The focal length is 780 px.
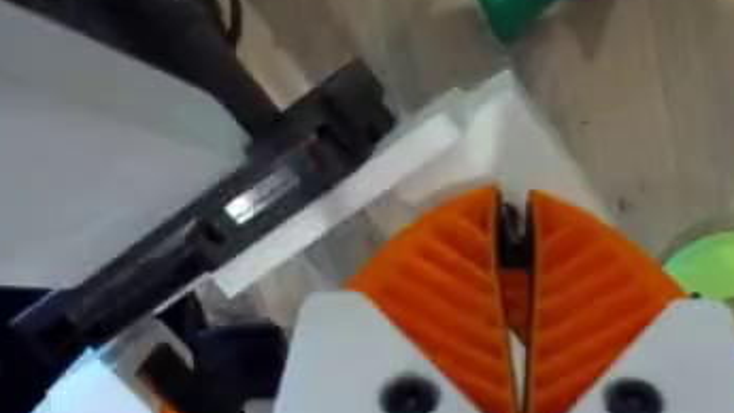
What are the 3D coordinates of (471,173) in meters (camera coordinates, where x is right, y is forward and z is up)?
(0.026, 0.194, 0.008)

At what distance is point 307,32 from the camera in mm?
379

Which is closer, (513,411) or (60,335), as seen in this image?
(513,411)

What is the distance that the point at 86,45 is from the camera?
15.8 cm

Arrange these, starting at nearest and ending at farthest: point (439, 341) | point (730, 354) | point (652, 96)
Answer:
point (730, 354)
point (439, 341)
point (652, 96)

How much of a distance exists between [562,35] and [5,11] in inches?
9.94

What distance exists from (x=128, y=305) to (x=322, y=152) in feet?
0.226

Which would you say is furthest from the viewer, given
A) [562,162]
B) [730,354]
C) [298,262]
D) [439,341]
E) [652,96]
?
[298,262]

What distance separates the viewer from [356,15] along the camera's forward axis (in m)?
0.368

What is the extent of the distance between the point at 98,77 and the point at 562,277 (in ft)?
0.326

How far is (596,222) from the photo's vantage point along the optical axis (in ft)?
0.569

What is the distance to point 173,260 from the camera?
203 mm

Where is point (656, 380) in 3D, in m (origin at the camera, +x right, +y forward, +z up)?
(0.050, 0.129, -0.030)

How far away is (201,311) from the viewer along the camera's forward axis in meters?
0.453

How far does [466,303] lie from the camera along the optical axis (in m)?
0.164

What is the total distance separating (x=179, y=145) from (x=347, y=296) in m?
0.047

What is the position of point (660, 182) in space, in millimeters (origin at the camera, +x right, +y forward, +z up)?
(139, 353, 12)

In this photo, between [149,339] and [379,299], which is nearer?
[379,299]

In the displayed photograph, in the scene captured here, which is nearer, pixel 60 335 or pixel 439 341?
pixel 439 341

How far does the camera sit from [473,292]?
16.5 centimetres

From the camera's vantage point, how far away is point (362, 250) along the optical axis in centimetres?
41.3

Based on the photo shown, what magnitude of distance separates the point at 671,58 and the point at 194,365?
0.233 m
